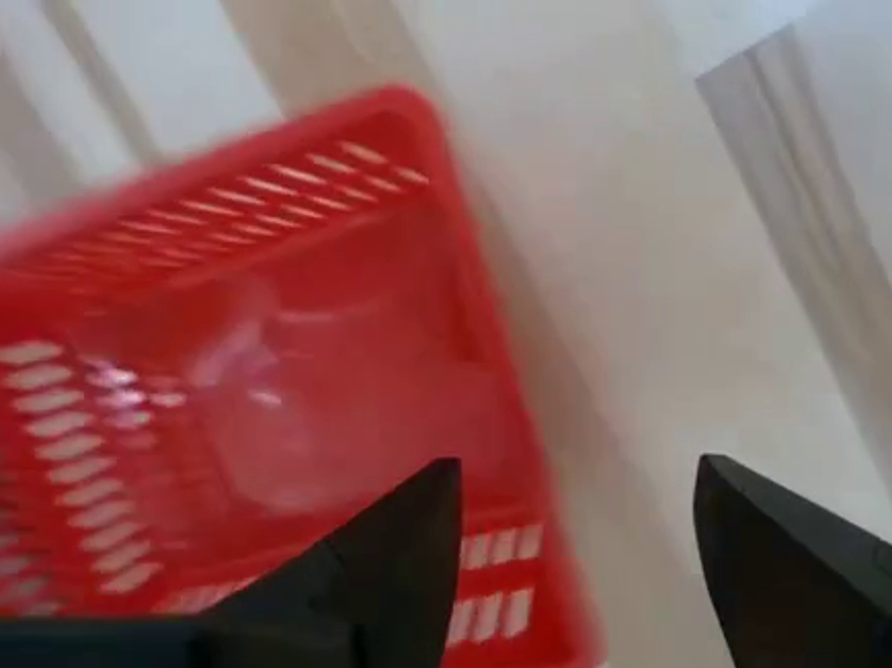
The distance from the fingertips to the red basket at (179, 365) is 15.8cm.
